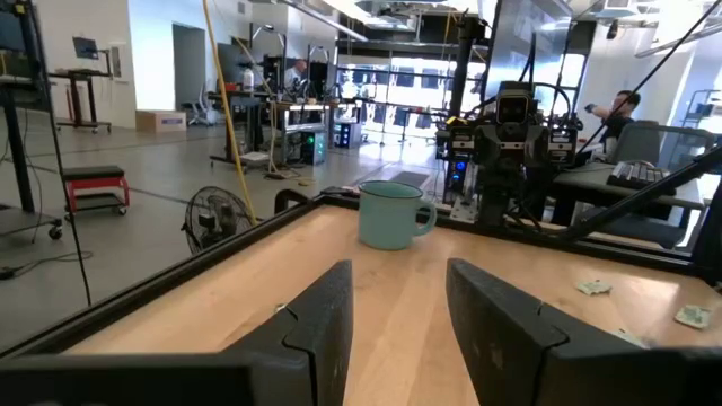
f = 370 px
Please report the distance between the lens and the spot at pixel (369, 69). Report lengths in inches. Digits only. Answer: 213.1
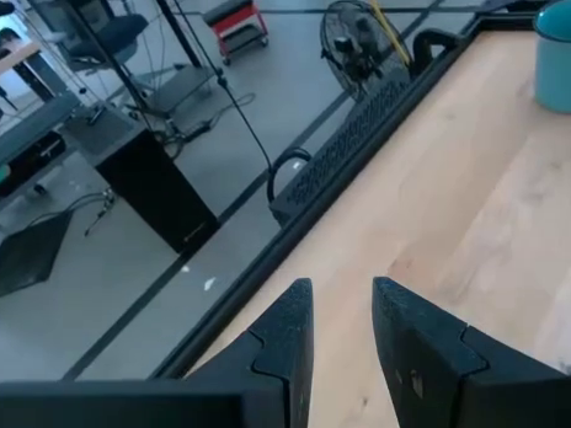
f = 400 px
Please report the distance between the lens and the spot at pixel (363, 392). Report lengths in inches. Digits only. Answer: 13.1
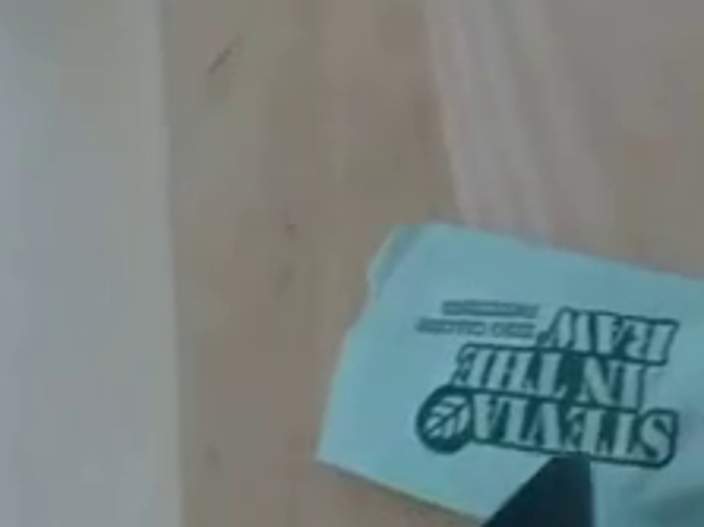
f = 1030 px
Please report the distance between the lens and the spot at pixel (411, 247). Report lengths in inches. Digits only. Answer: 5.1
